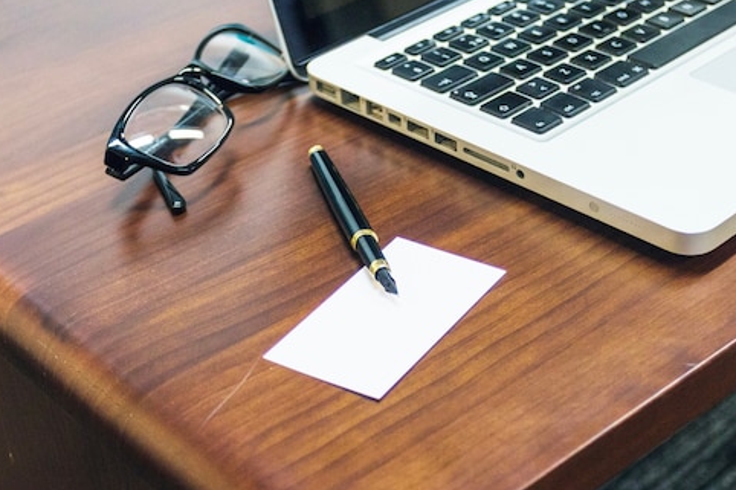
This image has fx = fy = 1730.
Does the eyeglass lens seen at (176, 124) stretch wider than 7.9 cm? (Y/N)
N
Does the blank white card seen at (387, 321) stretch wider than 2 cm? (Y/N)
Y
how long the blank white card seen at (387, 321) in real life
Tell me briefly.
The overall length of the blank white card seen at (387, 321) works out to 9.5 cm.
